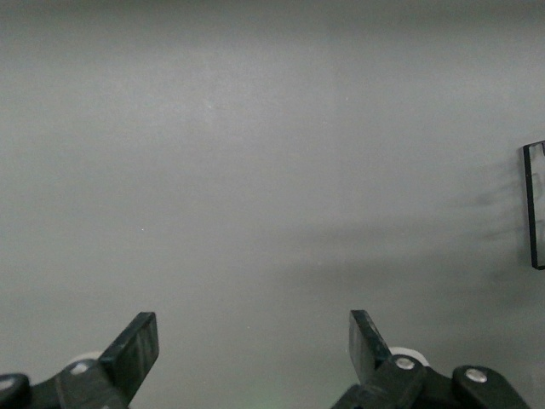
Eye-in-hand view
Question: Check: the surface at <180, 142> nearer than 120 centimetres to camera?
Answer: yes

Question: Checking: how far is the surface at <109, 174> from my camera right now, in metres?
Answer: It's roughly 0.584 metres from the lens.

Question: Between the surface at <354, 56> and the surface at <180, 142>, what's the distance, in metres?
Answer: About 0.326 metres, straight-line.

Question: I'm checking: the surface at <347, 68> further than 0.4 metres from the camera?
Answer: yes

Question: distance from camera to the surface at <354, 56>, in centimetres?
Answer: Roughly 54.2 centimetres.

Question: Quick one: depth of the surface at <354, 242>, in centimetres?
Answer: 59.6 centimetres, roughly.

